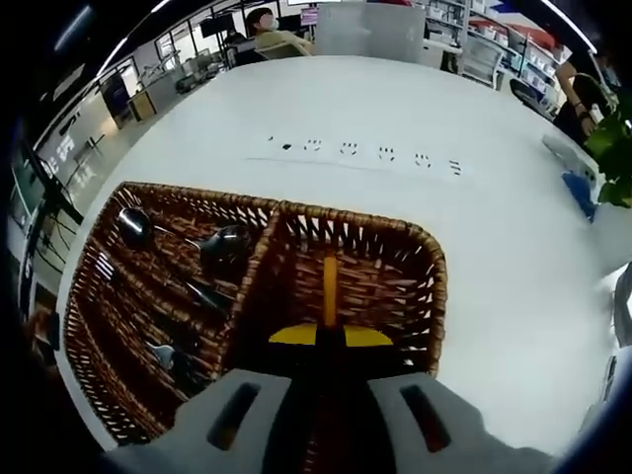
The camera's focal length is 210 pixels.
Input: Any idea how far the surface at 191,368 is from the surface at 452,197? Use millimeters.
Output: Approx. 283 millimeters
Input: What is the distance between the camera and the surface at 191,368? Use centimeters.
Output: Approx. 10.5 centimeters
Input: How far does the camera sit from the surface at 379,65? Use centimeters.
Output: Approx. 46.3 centimeters
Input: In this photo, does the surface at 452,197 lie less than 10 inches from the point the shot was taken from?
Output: Yes
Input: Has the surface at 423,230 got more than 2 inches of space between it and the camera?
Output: Yes
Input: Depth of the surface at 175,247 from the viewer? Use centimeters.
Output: Approx. 16.0 centimeters
